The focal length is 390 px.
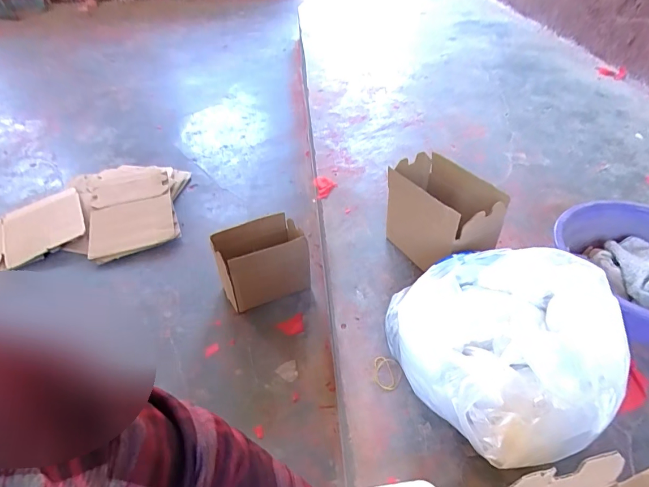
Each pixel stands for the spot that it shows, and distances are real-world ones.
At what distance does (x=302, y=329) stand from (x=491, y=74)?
1.214 metres

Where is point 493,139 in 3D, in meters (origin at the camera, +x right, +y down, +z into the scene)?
(0.496, -0.307, 1.142)

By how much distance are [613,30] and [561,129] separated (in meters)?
0.697

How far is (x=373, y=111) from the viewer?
129.8cm

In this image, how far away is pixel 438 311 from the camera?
1.866ft

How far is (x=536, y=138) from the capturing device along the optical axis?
3.700 feet

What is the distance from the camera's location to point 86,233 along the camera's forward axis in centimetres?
117.7

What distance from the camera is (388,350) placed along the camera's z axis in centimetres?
65.8

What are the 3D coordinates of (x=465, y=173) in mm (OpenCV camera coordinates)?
(258, -128, 710)

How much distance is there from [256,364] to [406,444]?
412 millimetres

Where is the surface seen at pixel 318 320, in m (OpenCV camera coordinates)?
(-0.015, 0.189, 0.949)

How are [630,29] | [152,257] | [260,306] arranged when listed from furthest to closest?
[630,29], [152,257], [260,306]

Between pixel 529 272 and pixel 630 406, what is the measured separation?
24.8 cm

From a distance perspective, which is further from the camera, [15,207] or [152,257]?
[15,207]

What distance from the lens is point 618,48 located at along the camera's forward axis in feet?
4.752

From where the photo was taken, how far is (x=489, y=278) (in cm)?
60.6

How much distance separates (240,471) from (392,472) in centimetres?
30.2

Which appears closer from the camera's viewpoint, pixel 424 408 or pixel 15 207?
pixel 424 408

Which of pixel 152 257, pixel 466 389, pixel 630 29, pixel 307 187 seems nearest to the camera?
pixel 466 389

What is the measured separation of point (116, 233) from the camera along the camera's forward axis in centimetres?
117.2

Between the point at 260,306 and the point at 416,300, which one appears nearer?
the point at 416,300

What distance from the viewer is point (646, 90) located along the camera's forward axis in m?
1.369

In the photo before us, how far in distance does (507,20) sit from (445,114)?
117.0 centimetres
